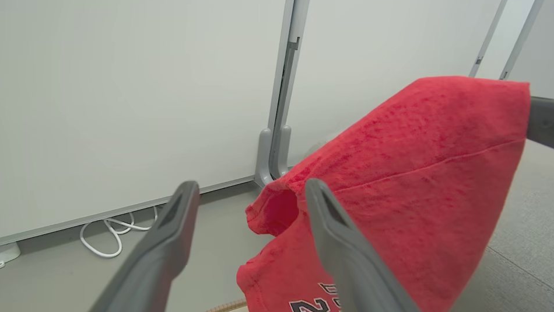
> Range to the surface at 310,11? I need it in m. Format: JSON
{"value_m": 0.773}
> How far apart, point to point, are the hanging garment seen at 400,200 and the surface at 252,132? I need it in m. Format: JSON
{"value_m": 0.698}
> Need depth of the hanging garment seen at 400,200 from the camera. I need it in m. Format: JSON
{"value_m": 0.180}
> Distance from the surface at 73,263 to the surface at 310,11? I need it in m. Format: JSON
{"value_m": 0.866}
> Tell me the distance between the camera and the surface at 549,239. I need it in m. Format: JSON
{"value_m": 0.364}
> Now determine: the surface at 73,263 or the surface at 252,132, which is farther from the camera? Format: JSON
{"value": "surface at 252,132"}
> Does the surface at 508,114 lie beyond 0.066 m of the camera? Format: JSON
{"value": true}
